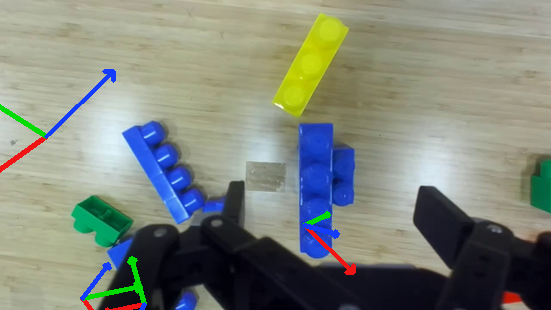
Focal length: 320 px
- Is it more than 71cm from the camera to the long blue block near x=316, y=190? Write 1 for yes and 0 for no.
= 0
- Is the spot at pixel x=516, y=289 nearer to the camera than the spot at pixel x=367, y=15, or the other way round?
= spot at pixel x=516, y=289
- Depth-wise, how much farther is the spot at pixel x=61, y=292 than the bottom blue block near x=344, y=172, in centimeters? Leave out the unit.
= 11.6
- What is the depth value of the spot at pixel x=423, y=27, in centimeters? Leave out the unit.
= 36.0
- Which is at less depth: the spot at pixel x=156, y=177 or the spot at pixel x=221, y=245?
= spot at pixel x=221, y=245
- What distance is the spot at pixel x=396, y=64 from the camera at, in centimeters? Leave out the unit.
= 36.7
